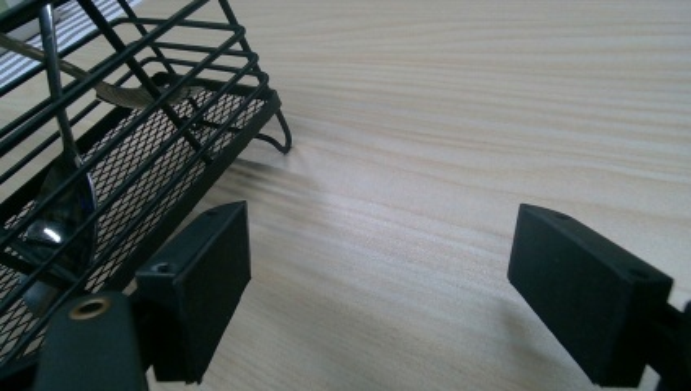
What's the z-distance of point <611, 79> from the camera? Measure in millimeters. Answer in a sentence.
Answer: I'd say 157 millimetres.
Estimate depth: point <600, 219>. Measure in millimeters. Answer in a sentence.
Answer: Point <600, 219> sits about 120 millimetres away.
How far is point <346, 132> from me, looking through this camera? Measure in millimeters. Tell me briefly.
Answer: 174 millimetres from the camera.
Determine whether point <551, 207> is positioned farther from the camera than point <282, 210>. Write 1 for yes and 0 for no.
Answer: 0
Find which of point <398, 354> and point <370, 109> lies farther from the camera. Answer in a sentence.
Answer: Point <370, 109> is the farther one.
